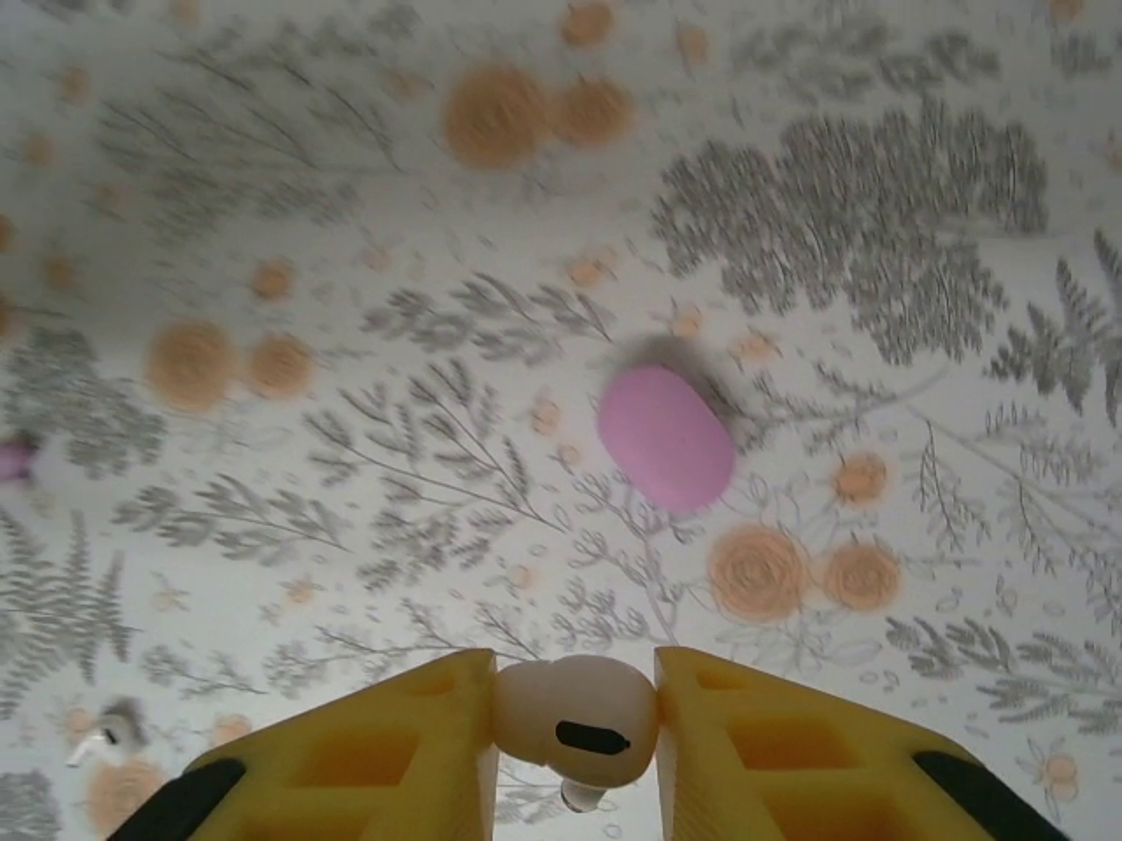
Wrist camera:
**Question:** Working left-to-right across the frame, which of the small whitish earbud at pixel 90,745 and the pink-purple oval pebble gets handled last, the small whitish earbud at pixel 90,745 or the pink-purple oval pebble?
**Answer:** the pink-purple oval pebble

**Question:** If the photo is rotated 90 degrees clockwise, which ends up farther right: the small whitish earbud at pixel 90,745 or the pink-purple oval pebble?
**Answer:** the pink-purple oval pebble

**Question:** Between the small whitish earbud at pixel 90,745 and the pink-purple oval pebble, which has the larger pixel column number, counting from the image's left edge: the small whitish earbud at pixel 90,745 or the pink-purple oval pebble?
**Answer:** the pink-purple oval pebble

